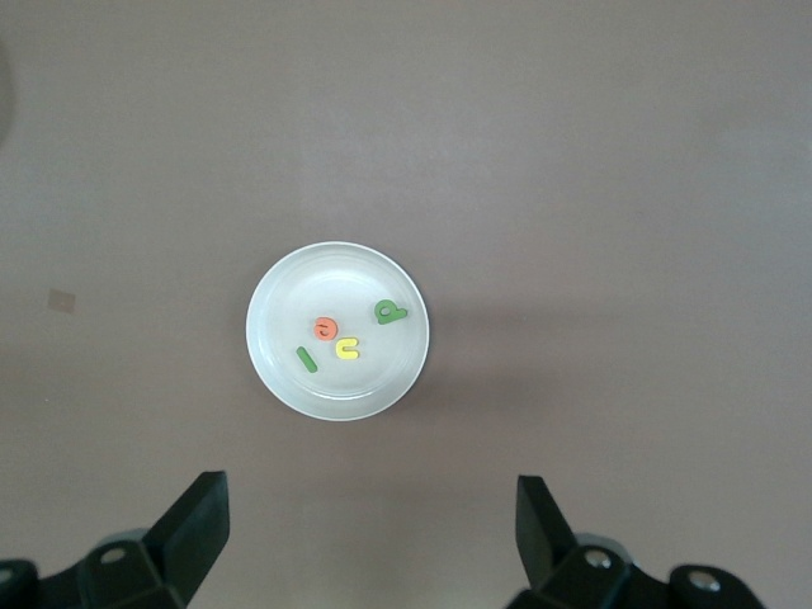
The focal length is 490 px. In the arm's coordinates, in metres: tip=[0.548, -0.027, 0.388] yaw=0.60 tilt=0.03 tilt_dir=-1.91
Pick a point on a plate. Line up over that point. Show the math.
Plate: at (336, 322)
Going straight down, the gripper lands at: (405, 313)
Offset right in the picture ≈ -0.077 m
Offset up in the picture ≈ -0.010 m
Picture right, in the arm's axes = (cos(yaw), sin(yaw)) = (cos(0.60), sin(0.60)) = (0.825, 0.565)
Picture up, in the arm's axes = (-sin(yaw), cos(yaw)) = (-0.565, 0.825)
Move = offset right * picture right + offset up * picture up = -0.077 * (0.825, 0.565) + (-0.010) * (-0.565, 0.825) = (-0.058, -0.052) m
Target = tip + move = (0.548, -0.027) + (-0.058, -0.052) = (0.490, -0.079) m
Distance to move = sqrt((-0.058)^2 + (-0.052)^2) = 0.078 m
Lined up before the move (within 0.02 m)? 0.078 >= 0.02, so no
